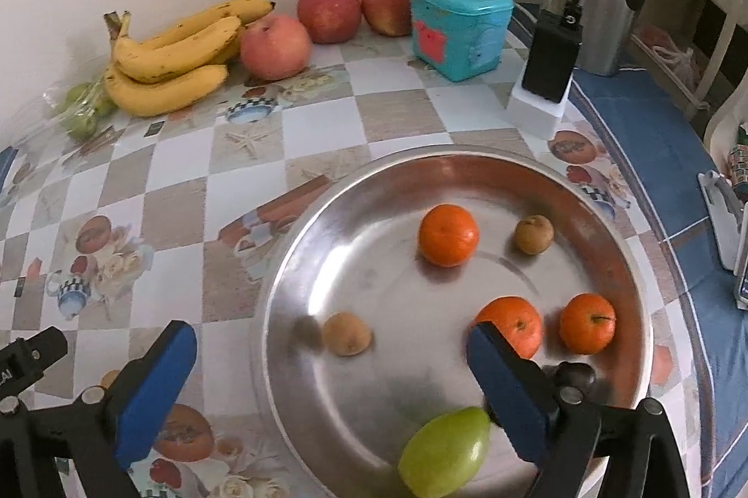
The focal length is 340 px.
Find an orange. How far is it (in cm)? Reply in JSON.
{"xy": [448, 230], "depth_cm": 18.1}
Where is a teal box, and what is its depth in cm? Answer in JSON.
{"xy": [460, 16], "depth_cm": 22.1}
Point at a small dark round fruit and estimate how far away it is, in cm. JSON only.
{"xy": [534, 235], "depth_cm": 18.1}
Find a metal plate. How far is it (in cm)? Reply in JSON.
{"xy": [344, 419], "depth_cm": 16.7}
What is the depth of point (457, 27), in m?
0.232
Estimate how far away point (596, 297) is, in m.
0.149
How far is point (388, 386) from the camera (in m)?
0.174
